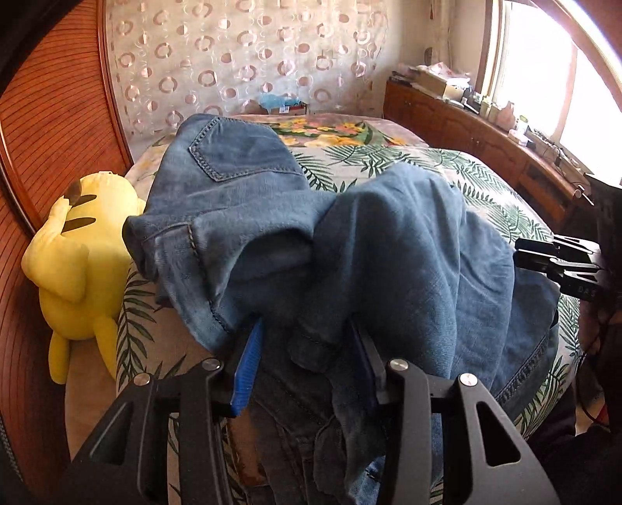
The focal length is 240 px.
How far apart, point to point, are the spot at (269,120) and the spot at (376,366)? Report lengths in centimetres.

126.3 centimetres

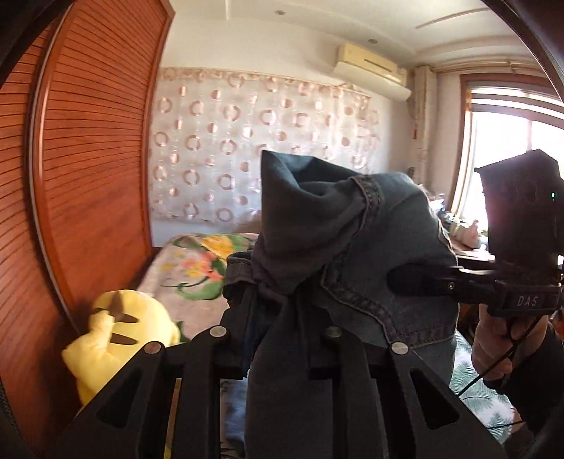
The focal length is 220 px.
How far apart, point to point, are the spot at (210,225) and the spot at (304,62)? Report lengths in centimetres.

166.6 centimetres

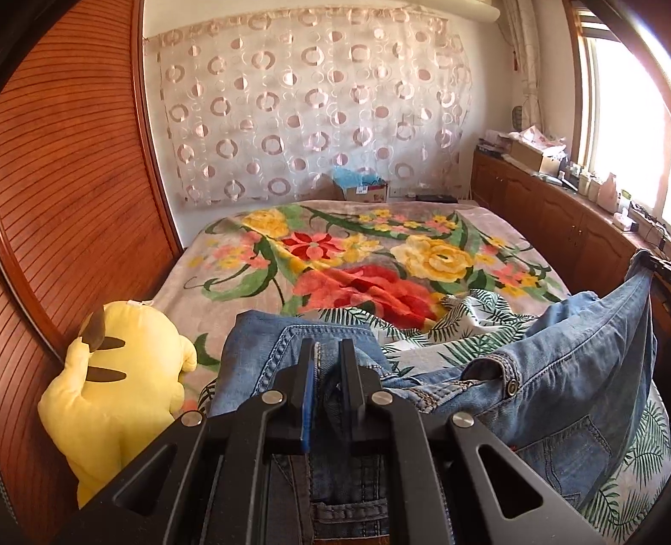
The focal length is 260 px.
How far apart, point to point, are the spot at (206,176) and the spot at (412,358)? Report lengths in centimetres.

173.1 centimetres

